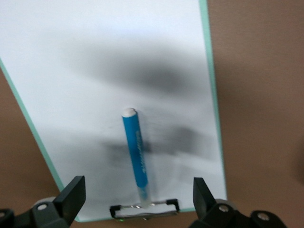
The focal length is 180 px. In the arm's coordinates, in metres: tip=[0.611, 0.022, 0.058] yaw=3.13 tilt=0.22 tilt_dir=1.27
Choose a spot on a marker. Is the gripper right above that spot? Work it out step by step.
Marker: pixel (135, 152)
Where the gripper would land: (146, 148)
Offset right in the image ≈ -0.012 m
Offset up in the image ≈ 0.002 m
Image right, in the arm's axes = (cos(yaw), sin(yaw)) = (cos(3.13), sin(3.13)) = (-1.000, 0.012)
Image up, in the arm's axes = (-sin(yaw), cos(yaw)) = (-0.012, -1.000)
Move = offset right × image right + offset up × image up = -0.012 × (-1.000, 0.012) + 0.002 × (-0.012, -1.000) = (0.012, -0.002) m
Target = tip + move = (0.611, 0.022) + (0.012, -0.002) = (0.623, 0.020) m
Distance to move = √(0.012² + (-0.002)²) = 0.012 m
Lined up (within 0.02 m)? 0.012 < 0.02, so yes
